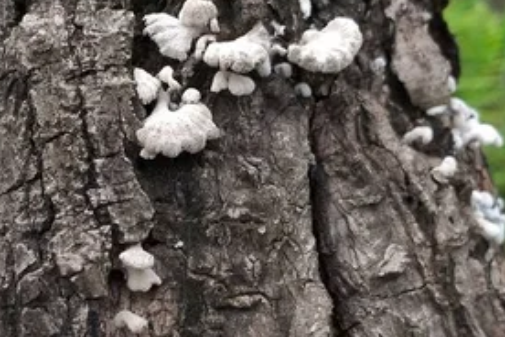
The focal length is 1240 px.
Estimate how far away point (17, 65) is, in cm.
36.4
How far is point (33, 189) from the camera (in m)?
0.361
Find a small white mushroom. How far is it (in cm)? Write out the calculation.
Position in the image: (328, 46)
Edges: (291, 61), (359, 33)
Apparent span = √((359 − 291)² + (61 − 33)²) = 74 px
True span ≈ 2.2 cm
Distance = focal length × true span ÷ apparent span = 1240 × 2.2 ÷ 74 = 36.9 cm
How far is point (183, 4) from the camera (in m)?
0.371
